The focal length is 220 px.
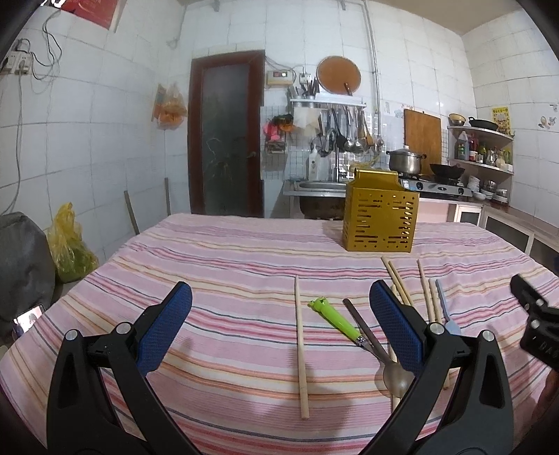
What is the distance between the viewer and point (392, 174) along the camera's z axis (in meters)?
0.443

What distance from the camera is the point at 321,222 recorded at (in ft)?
1.928

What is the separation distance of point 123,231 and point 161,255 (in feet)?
3.876

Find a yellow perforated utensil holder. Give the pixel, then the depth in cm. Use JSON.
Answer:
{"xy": [382, 221], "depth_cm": 40.0}

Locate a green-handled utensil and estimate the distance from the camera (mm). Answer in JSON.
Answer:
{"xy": [335, 320], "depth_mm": 227}

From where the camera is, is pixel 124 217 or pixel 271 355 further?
pixel 124 217

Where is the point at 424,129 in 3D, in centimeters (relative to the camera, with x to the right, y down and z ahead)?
(130.4, -83.3, 147.7)

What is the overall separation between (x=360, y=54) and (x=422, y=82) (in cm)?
65.8

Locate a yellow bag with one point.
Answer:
(68, 245)

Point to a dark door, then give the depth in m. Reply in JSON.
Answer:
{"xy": [225, 133], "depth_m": 1.639}

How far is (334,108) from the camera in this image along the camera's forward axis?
1.464 metres

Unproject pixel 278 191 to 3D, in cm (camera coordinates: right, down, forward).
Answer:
(-0.1, -25.2, 173.1)

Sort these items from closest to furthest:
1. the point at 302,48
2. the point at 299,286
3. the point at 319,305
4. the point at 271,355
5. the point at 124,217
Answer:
the point at 271,355
the point at 319,305
the point at 299,286
the point at 124,217
the point at 302,48

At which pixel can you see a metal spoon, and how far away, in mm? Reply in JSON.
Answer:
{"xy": [380, 354], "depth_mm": 175}

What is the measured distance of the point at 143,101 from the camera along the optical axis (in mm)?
1239

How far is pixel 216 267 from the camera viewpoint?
34.4 centimetres

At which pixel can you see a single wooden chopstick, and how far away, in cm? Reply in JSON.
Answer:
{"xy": [299, 344], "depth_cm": 19.8}

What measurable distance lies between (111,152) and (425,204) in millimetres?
2061

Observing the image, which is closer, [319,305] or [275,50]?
[319,305]

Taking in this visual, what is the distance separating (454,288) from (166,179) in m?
2.051

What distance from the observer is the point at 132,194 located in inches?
50.66

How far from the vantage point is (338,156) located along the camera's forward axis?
150.7cm

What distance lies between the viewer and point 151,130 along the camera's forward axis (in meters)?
1.438
